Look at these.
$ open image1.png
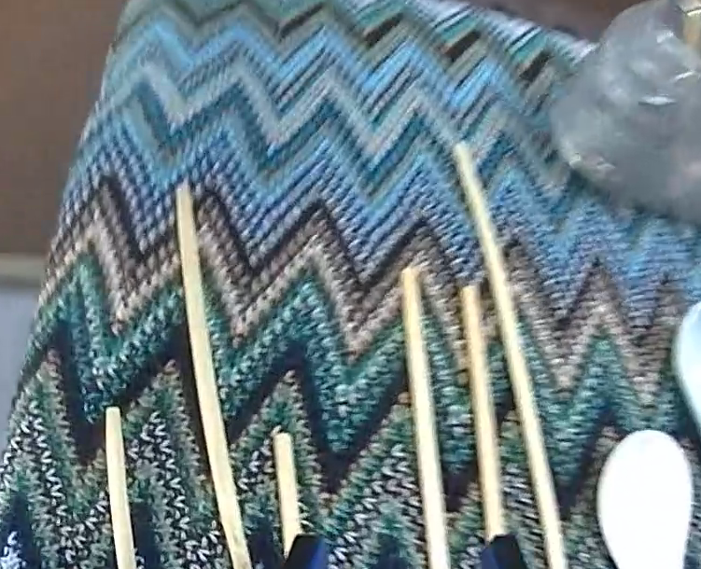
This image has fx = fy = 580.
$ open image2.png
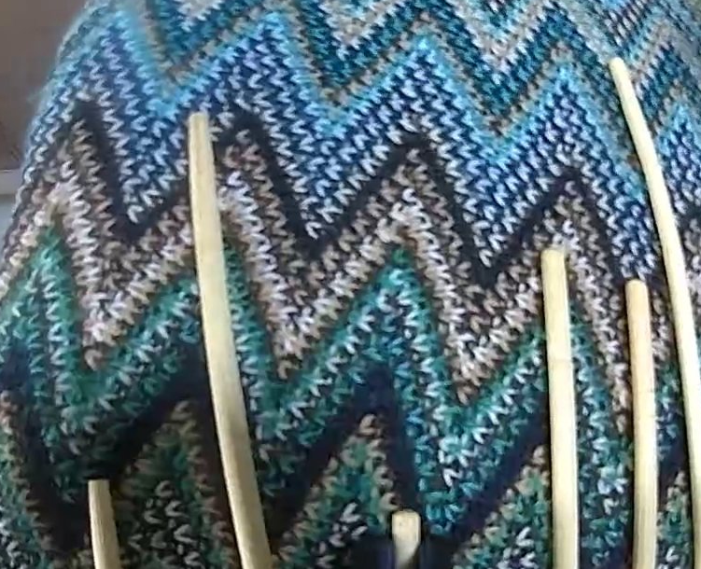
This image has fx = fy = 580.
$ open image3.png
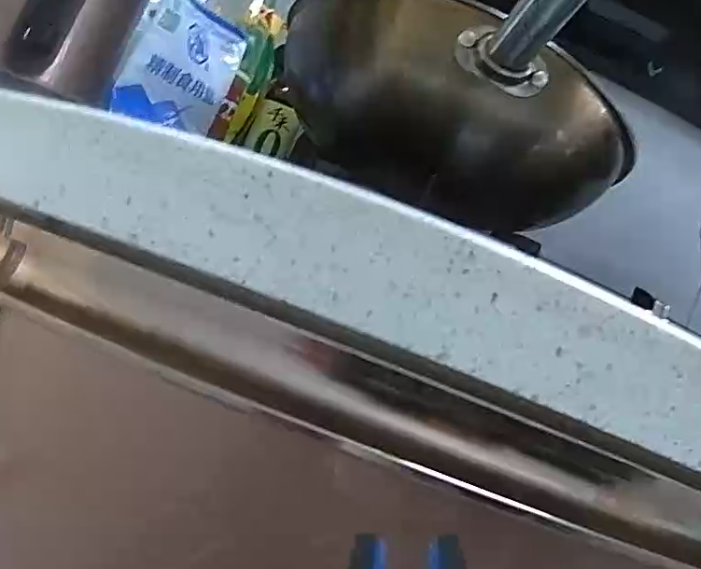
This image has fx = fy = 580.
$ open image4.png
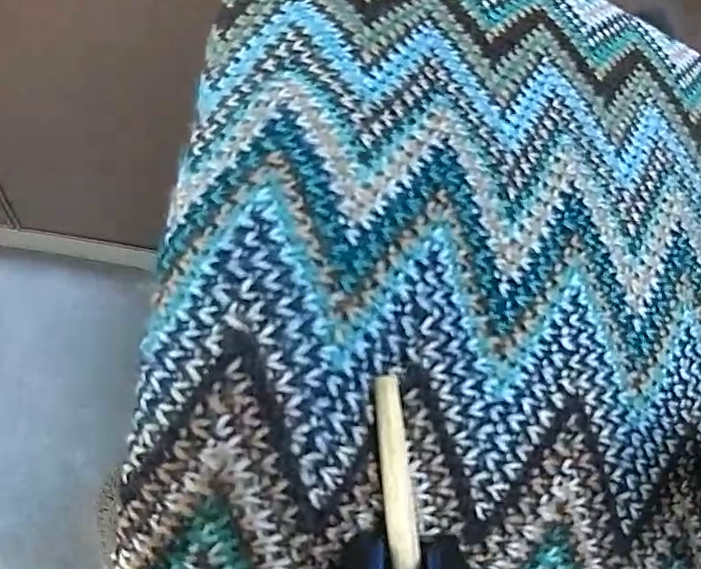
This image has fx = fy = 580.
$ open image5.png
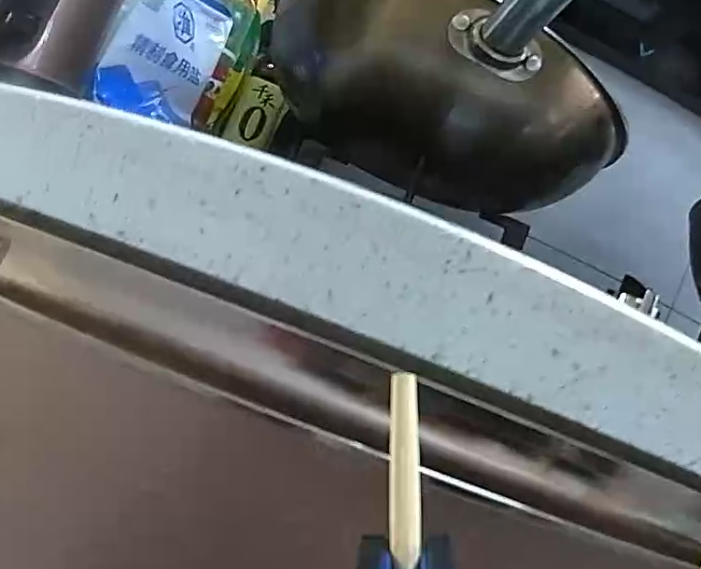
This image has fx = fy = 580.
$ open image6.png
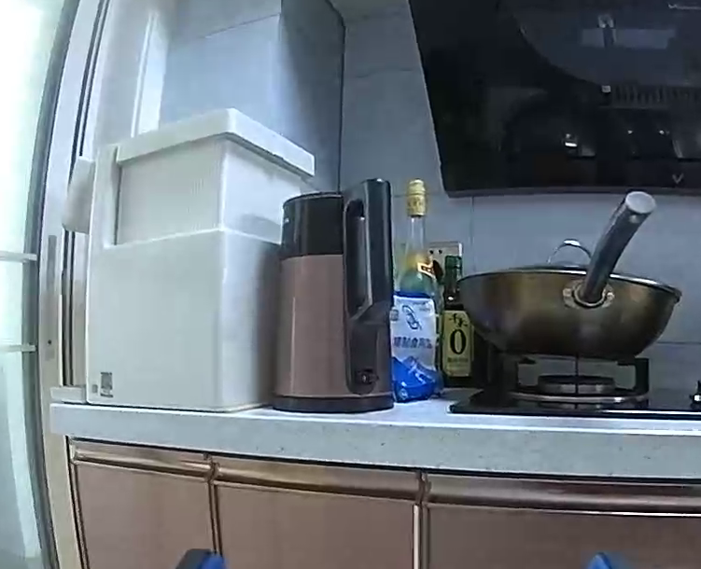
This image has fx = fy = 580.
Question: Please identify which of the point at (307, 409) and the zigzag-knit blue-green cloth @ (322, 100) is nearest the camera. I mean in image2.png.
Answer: The point at (307, 409)

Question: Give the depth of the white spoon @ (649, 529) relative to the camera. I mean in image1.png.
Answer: 176 mm

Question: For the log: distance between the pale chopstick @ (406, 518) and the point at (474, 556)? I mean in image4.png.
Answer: 21 mm

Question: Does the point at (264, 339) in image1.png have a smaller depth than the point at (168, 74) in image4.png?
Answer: Yes

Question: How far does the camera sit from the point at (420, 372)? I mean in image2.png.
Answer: 126 mm

